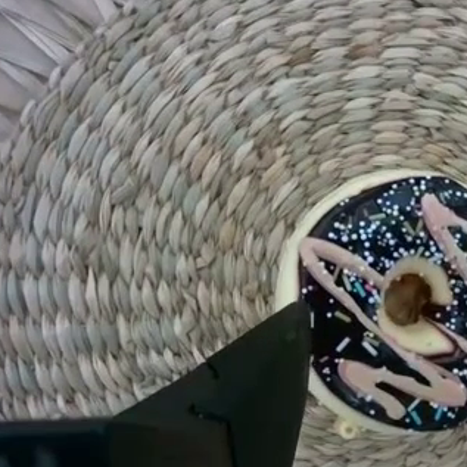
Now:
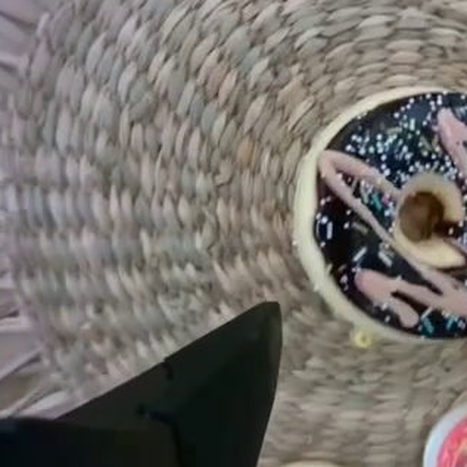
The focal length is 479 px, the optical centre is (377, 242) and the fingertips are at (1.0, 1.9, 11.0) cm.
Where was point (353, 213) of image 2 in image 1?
[336, 302]
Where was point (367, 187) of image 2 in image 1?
[350, 275]
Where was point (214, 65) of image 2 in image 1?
[198, 148]
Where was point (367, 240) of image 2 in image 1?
[351, 330]
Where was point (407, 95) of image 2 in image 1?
[390, 180]
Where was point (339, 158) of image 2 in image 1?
[321, 246]
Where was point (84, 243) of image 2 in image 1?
[58, 331]
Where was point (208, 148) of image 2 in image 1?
[190, 230]
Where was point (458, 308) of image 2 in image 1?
[447, 398]
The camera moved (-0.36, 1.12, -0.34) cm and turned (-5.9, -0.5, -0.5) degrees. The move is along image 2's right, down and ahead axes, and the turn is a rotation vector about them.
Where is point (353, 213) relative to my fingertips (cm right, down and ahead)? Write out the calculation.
Same point in image 1: (336, 302)
Lens distortion: small
Without the rotation = (336, 302) rotated by (5.9, 0.5, 0.5) degrees = (340, 252)
Shift in y = 252 - 213 = 39 px
Pixels from centre = 252 - 242 = 10 px
Depth = (focal length × move down - pixels from centre × move ahead) / shift = (479 × 1.12 - 10 × (-0.34)) / 39 = (536.48 - (-3.4)) / 39 = 539.88 / 39 = 13.8 cm
Right of the camera = (x - centre x) × depth / focal length = (353 - 377) × 13.8 / 479 = -0.7 cm
Down from the camera = (y - centre y) × depth / focal length = (213 - 242) × 13.8 / 479 = -0.8 cm
From the fingertips = (right, down, depth) - fingertips = (-0.7, -0.8, 13.8) - (1.0, 1.9, 11.0) = (-1.7, -2.7, 2.8) cm
Between the fingers? no
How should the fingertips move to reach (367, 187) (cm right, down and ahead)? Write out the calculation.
Same point in image 1: (350, 275)
Lens distortion: small
Without the rotation = (350, 275) rotated by (5.9, 0.5, 0.5) degrees = (354, 225)
Shift in y = 225 - 187 = 38 px
Pixels from centre = 225 - 242 = -17 px
Depth = (focal length × move down - pixels from centre × move ahead) / shift = (479 × 1.12 - (-17) × (-0.34)) / 38 = (536.48 - 5.78) / 38 = 530.7 / 38 = 14.0 cm
Right of the camera = (x - centre x) × depth / focal length = (367 - 377) × 14.0 / 479 = -0.3 cm
Down from the camera = (y - centre y) × depth / focal length = (187 - 242) × 14.0 / 479 = -1.6 cm
From the fingertips = (right, down, depth) - fingertips = (-0.3, -1.6, 14.0) - (1.0, 1.9, 11.0) = (-1.3, -3.5, 3.0) cm
Between the fingers? no
